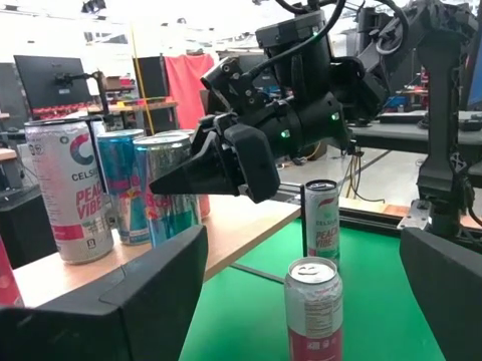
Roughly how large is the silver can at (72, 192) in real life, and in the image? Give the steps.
True size ≈ 15.5 cm
Endpoints: (54, 120), (89, 260)
Apparent size = sqrt((89 - 54)^2 + (260 - 120)^2) = 144 px
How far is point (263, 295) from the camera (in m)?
0.525
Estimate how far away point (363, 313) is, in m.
0.467
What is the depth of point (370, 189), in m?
3.164
